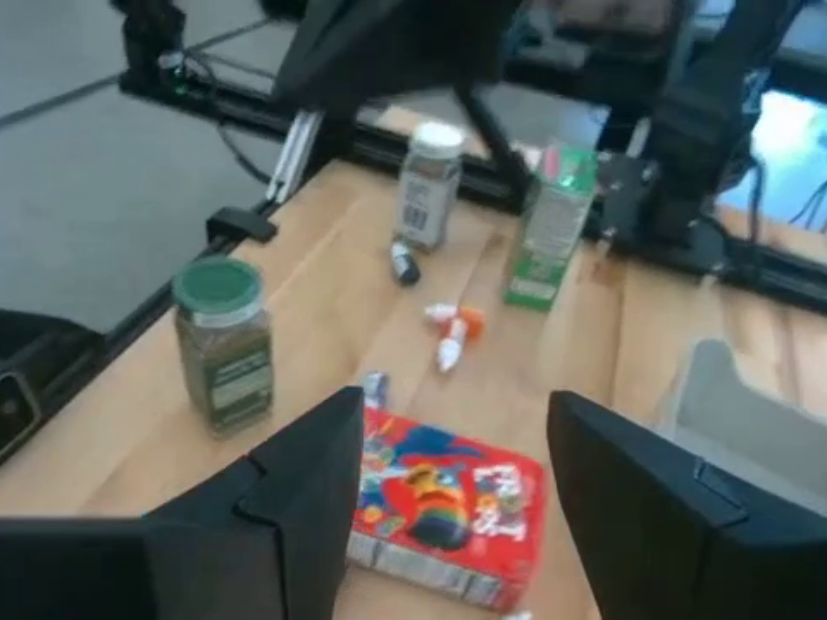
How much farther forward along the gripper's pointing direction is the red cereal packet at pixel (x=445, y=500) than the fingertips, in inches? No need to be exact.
6in
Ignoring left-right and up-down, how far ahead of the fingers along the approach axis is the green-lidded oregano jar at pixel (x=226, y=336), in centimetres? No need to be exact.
17cm
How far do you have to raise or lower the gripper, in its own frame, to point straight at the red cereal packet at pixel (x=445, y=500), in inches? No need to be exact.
5in down
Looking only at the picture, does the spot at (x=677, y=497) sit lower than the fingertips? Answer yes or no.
yes
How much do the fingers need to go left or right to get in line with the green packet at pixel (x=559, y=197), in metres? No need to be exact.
0.10m to the right
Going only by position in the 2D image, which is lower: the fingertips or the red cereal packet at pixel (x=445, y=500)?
the red cereal packet at pixel (x=445, y=500)
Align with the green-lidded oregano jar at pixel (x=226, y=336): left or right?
left
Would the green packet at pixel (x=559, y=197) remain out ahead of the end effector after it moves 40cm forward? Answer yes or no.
no
